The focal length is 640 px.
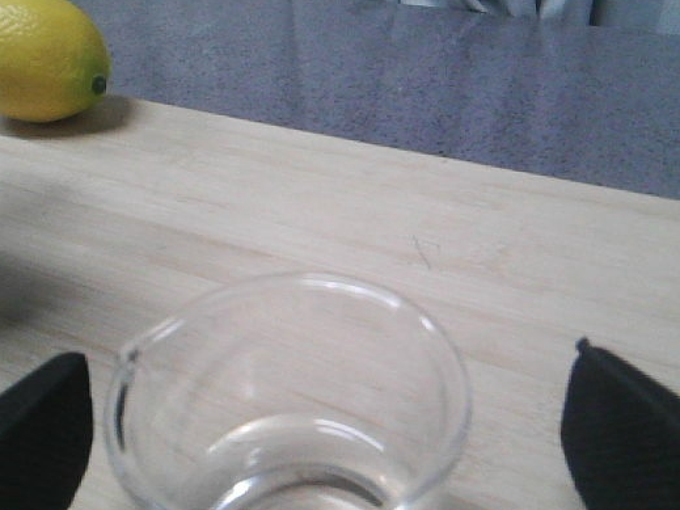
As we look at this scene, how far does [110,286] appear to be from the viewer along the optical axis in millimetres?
204

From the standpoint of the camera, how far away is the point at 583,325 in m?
0.183

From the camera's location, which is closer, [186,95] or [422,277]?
[422,277]

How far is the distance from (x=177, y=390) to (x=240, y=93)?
30.3 cm

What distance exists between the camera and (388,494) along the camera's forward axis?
0.452 feet

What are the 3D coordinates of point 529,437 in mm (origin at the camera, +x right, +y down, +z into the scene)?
(44, 42, 151)

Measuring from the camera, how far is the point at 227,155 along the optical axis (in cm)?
27.9

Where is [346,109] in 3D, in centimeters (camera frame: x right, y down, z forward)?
(0.4, -8.5, 37.0)

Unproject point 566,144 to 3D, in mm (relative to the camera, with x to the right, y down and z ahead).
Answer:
(116, -57, 328)

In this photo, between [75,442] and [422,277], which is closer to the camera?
[75,442]

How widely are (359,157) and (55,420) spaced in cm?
19.5

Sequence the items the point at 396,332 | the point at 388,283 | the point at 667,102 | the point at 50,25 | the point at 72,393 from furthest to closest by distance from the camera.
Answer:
the point at 667,102 > the point at 50,25 > the point at 388,283 > the point at 396,332 > the point at 72,393

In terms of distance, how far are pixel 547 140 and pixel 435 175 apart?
0.102 meters

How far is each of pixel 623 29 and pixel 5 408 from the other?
0.536 m

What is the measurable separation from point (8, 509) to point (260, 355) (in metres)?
0.056

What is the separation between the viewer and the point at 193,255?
0.216m

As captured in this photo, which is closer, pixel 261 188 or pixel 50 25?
pixel 261 188

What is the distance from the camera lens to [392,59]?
1.473 feet

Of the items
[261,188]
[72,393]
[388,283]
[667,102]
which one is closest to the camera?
[72,393]

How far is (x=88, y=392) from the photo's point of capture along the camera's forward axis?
0.370 ft

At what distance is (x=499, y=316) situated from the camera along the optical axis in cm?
18.7

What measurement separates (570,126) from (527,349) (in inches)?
8.28

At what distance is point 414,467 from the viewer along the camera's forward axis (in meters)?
0.144
